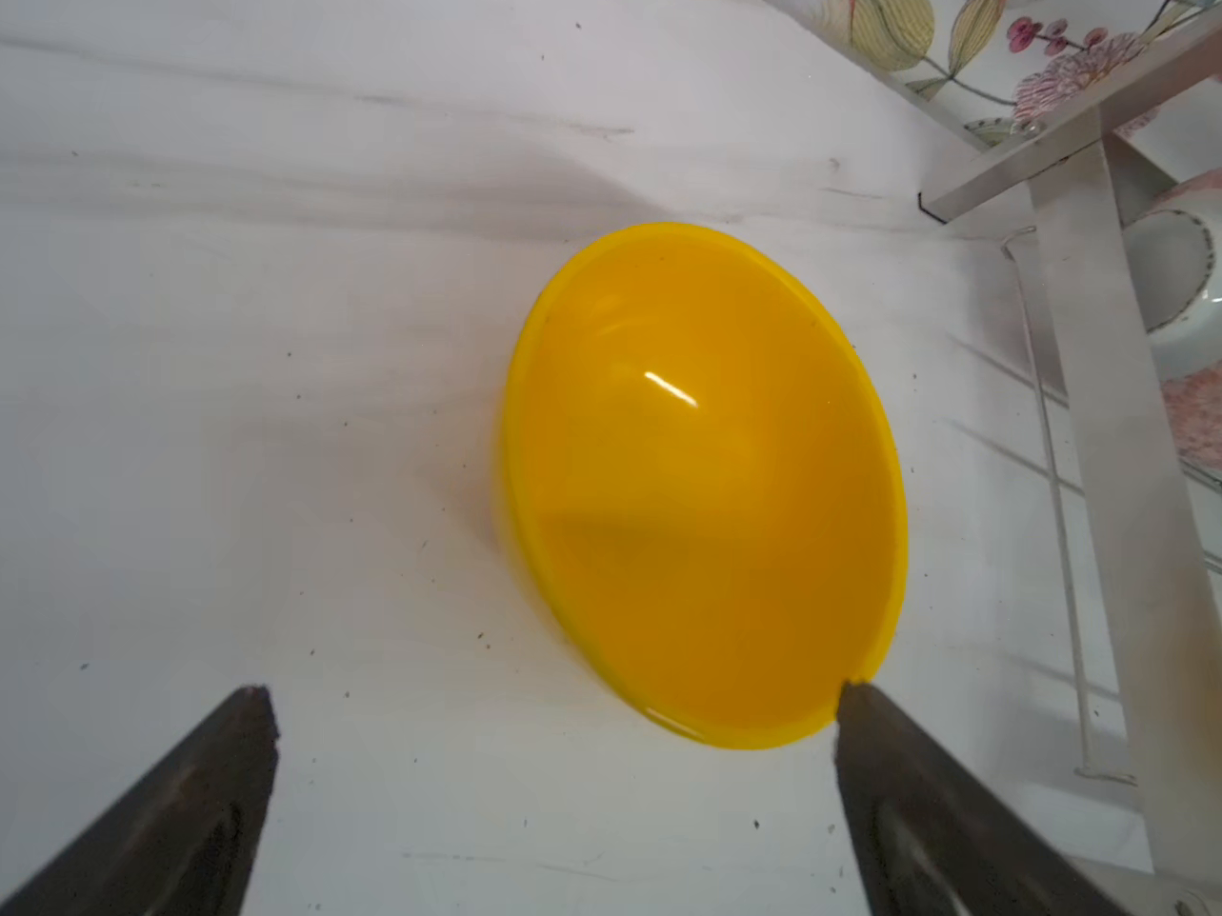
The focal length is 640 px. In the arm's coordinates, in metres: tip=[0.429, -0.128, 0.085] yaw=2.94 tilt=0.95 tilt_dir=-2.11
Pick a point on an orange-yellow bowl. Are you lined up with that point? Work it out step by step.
Orange-yellow bowl: at (701, 488)
Where the gripper would land if lowered straight down: (420, 707)
Offset right in the image: about 0.079 m
Offset up in the image: about 0.054 m
Image right, in the arm's axes = (cos(yaw), sin(yaw)) = (cos(2.94), sin(2.94)) = (-0.980, 0.200)
Image up, in the arm's axes = (-sin(yaw), cos(yaw)) = (-0.200, -0.980)
Move = offset right * image right + offset up * image up = 0.079 * (-0.980, 0.200) + 0.054 * (-0.200, -0.980) = (-0.088, -0.037) m
New position = tip + move = (0.429, -0.128) + (-0.088, -0.037) = (0.341, -0.165) m
Distance to move = sqrt((-0.088)^2 + (-0.037)^2) = 0.095 m
Lined up (within 0.02 m)? 0.095 >= 0.02, so no
